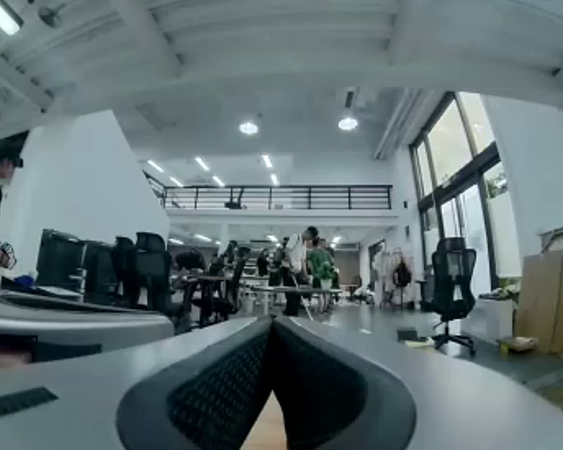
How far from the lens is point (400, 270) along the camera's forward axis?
5.481 m

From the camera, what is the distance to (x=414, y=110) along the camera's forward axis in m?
4.916

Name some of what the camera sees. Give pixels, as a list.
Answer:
- black-railed mezzanine (277, 197)

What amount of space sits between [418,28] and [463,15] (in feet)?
1.508

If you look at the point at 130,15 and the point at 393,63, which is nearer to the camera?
the point at 130,15

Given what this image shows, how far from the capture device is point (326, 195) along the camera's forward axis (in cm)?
601.8

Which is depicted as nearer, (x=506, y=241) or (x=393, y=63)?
(x=393, y=63)

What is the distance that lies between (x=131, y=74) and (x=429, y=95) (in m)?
5.354

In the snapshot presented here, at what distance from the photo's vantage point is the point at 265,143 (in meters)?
5.643

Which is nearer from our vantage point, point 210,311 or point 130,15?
point 130,15

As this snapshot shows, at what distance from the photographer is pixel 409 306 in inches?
208.37

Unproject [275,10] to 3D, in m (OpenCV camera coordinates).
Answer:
(-0.037, -1.558, 1.420)

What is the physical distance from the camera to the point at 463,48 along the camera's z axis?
1.492 m

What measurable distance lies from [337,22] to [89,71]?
8.021 ft

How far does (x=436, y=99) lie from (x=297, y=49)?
4365mm

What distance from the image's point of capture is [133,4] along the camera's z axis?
46.40 inches

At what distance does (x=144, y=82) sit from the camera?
1.904 m

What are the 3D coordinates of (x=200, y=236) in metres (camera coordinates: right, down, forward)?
(-2.205, 0.333, 6.562)
